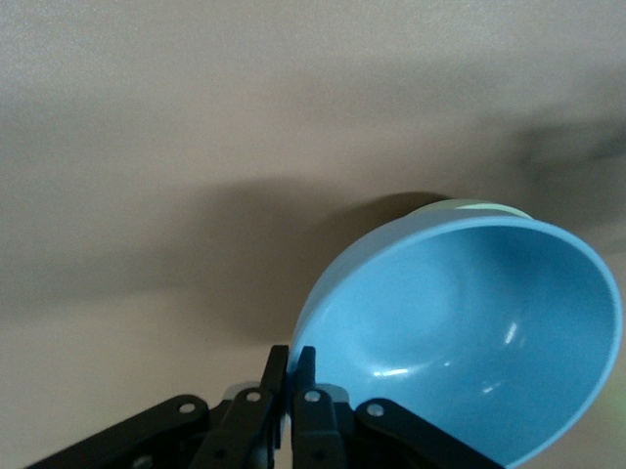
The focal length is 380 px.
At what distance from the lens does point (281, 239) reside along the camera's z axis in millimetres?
273

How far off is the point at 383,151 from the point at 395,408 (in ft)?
0.602

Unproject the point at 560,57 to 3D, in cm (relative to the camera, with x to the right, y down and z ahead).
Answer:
(16.2, -12.0, 24.8)

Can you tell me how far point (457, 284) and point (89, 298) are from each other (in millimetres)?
247

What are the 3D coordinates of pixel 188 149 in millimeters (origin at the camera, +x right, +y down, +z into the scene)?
(-80, -56, 236)

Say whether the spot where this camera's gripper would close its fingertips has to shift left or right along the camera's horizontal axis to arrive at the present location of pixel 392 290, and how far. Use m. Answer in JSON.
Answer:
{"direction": "right", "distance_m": 0.047}

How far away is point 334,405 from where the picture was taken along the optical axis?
0.384ft

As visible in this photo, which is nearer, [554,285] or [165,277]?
[554,285]

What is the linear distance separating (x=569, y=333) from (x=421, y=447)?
106mm

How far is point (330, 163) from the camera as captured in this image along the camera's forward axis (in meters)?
0.255

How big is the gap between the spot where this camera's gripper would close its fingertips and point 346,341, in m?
0.035

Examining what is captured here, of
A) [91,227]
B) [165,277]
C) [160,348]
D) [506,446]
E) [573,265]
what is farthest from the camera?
[160,348]

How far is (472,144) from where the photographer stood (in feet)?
0.869

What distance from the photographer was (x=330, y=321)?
17.9 cm

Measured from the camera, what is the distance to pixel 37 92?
210 millimetres

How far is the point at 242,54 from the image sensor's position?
21.8 centimetres

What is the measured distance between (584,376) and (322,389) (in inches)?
4.47

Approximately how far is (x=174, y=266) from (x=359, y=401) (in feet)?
0.521

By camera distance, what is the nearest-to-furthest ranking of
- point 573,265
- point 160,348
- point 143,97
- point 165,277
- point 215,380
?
1. point 573,265
2. point 143,97
3. point 165,277
4. point 160,348
5. point 215,380

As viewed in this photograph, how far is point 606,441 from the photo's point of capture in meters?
0.457

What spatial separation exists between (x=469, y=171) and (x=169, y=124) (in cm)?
20.5

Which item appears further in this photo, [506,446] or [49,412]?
[49,412]

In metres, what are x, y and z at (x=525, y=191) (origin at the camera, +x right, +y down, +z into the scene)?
(0.161, -0.036, 0.289)

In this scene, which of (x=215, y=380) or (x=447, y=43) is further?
(x=215, y=380)

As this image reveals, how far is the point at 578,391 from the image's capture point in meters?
0.156

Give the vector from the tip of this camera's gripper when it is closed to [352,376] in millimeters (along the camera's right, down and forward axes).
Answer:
(28, 6, 24)

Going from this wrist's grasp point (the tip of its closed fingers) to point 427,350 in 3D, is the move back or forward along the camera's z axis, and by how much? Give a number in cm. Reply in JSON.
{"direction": "forward", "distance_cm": 3.0}
